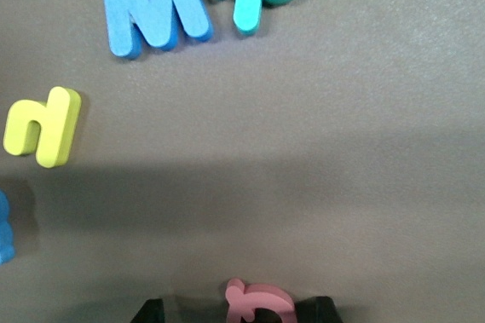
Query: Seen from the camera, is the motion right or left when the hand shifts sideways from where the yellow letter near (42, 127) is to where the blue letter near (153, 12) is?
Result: Right
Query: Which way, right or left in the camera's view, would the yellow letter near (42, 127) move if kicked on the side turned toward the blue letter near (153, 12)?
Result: Left
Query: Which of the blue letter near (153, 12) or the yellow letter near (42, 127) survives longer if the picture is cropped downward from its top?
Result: The yellow letter
